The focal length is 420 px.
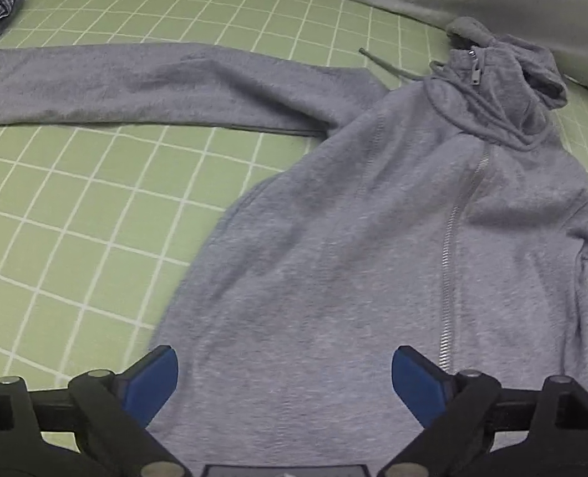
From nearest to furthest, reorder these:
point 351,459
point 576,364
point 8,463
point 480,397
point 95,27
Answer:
point 8,463, point 480,397, point 351,459, point 576,364, point 95,27

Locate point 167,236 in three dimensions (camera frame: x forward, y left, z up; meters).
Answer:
(0.268, 0.085, 0.002)

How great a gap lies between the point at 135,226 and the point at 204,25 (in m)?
0.256

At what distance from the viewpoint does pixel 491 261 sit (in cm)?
28.8

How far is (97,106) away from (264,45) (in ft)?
0.596

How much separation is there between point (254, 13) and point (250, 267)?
0.319 meters

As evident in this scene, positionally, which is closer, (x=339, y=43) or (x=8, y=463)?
(x=8, y=463)

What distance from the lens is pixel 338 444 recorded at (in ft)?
0.709

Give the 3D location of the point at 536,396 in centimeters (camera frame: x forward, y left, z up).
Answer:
(8.2, -6.0, -3.8)

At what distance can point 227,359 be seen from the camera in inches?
9.15

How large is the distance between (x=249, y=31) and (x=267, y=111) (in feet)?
0.440

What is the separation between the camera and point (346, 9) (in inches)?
17.92

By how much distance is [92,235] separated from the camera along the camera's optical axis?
0.848 feet

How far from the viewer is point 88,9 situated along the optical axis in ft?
1.285

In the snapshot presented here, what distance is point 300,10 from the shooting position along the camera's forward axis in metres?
0.435

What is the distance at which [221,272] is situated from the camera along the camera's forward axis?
25.4 centimetres

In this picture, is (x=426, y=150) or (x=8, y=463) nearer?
(x=8, y=463)

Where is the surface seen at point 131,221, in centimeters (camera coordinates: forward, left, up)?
(26.9, 11.2, 1.2)

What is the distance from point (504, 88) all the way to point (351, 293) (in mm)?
269

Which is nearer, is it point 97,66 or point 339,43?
point 97,66

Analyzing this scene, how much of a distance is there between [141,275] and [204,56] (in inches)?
8.75

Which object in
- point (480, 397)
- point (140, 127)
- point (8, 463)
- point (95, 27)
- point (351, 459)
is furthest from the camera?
point (95, 27)

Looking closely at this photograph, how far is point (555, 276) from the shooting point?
28.3cm
